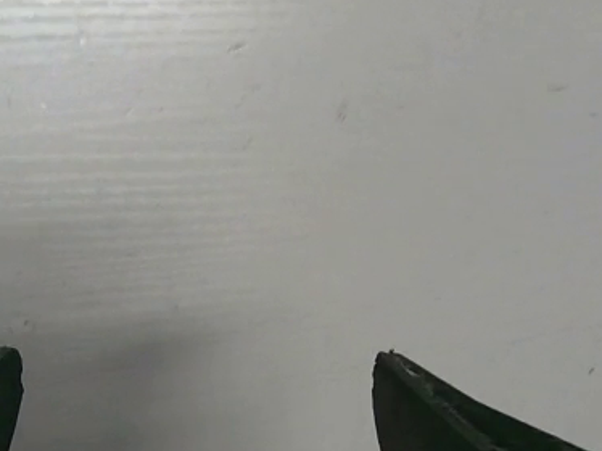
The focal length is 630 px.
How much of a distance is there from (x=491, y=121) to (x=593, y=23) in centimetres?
6.1

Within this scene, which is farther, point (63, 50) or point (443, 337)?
point (443, 337)

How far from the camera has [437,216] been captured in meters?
0.282

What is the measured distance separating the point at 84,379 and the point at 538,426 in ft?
0.769

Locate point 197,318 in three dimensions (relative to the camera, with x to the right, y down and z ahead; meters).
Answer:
(-0.041, 0.036, 0.244)

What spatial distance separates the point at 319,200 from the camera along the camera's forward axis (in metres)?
0.257

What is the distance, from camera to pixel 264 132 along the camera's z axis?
242 millimetres

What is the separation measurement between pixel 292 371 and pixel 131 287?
80 mm

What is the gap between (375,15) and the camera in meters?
0.252

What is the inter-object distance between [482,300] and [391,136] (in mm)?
92

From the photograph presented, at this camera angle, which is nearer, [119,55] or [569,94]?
[119,55]

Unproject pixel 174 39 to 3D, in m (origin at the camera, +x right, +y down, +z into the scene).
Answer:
(-0.044, -0.064, 0.222)

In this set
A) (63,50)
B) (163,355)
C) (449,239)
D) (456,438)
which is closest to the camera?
(456,438)

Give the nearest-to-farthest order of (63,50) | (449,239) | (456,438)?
(456,438) → (63,50) → (449,239)

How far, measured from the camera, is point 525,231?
0.995ft

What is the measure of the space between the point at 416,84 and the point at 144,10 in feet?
0.363

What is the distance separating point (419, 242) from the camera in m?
0.280

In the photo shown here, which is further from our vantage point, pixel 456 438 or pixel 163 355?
pixel 163 355

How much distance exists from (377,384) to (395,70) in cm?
15.0

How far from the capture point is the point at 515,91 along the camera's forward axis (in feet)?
0.936

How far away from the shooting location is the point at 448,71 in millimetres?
270

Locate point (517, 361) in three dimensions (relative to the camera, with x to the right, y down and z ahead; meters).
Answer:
(0.105, 0.067, 0.319)

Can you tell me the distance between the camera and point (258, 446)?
26.7 cm
